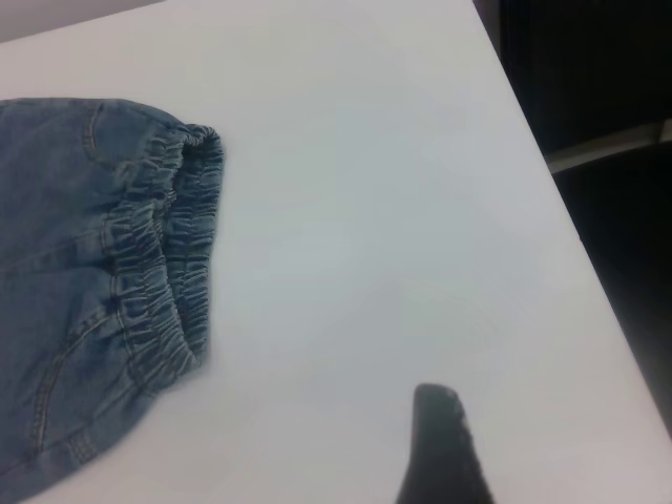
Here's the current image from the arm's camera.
| point (58,423) depth estimate (millimetres) | 441 |
| point (238,362) camera distance (millimetres) | 451 |
| point (460,404) depth value (millimetres) | 411 |
| depth to point (193,327) (millimetres) | 467 |
| point (497,281) depth value (millimetres) | 453 |
